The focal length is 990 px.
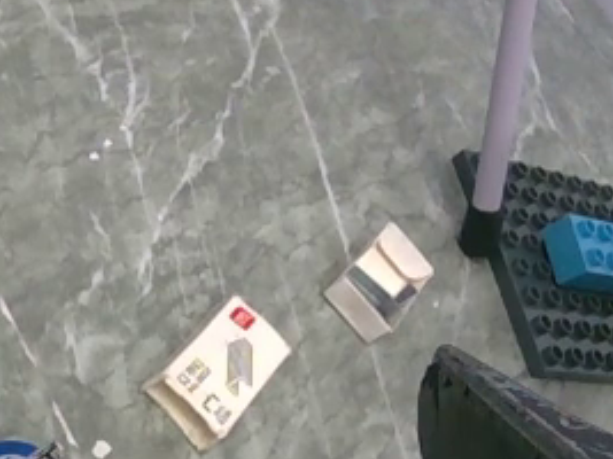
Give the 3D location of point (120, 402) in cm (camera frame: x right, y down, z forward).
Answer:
(-6.5, 6.0, 33.7)

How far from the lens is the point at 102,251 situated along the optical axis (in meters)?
0.366

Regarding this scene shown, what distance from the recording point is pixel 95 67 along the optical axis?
41.4 centimetres

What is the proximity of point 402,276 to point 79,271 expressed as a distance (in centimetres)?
15.9

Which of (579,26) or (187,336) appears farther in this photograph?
(579,26)

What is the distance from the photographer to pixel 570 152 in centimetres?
64.2

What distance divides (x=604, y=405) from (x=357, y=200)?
0.547 ft

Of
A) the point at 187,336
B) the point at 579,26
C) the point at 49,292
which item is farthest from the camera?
the point at 579,26

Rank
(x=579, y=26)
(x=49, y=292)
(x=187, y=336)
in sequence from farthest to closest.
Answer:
(x=579, y=26)
(x=187, y=336)
(x=49, y=292)

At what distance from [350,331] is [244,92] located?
124 millimetres

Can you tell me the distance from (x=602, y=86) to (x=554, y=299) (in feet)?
0.845

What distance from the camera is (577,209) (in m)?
0.579

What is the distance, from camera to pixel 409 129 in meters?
0.539

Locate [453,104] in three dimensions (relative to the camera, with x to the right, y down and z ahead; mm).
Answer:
(81, -71, 582)

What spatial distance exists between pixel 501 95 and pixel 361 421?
16.6 cm

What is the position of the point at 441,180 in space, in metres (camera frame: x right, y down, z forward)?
(0.069, -0.025, 0.534)

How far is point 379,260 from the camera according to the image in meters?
0.449

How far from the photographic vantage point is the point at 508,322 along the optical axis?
504 mm

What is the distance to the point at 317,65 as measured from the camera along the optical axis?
51.7cm

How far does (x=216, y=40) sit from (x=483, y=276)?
177 mm

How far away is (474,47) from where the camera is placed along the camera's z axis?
63.6 centimetres

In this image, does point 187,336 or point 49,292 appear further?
point 187,336
